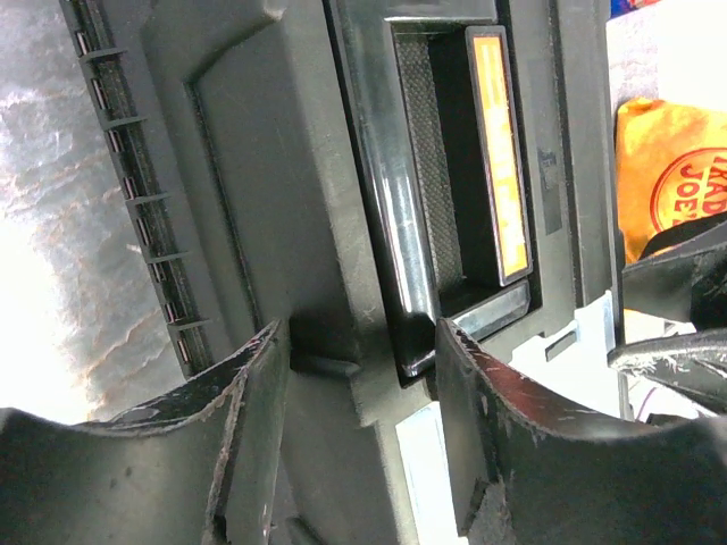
**Question:** Along the viewing direction, how far away is pixel (299, 520)?
**Answer:** About 7.4 inches

**Question:** Is pixel (177, 178) further back in the scene than pixel (568, 246)? Answer yes or no.
**Answer:** No

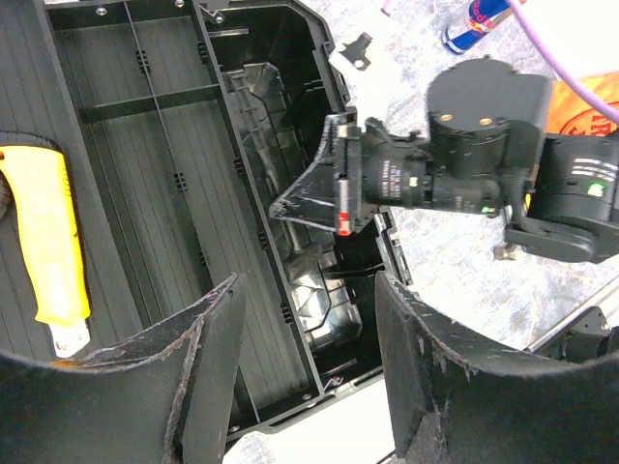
**Question:** Along the viewing direction, how far away is pixel (84, 255)?
**Answer:** About 9.9 inches

**Question:** Is pixel (455, 151) further back in the scene than pixel (189, 210)? Answer yes or no.
**Answer:** No

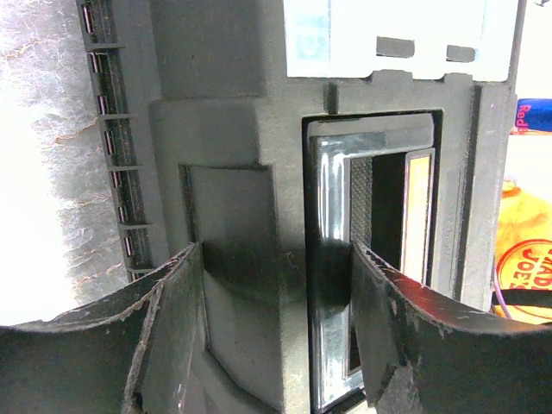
**Question:** Along the viewing direction, how far away is pixel (287, 50)?
**Answer:** About 4.2 inches

**Question:** Is pixel (3, 279) further back in the scene than pixel (161, 40)? Answer yes or no.
**Answer:** Yes

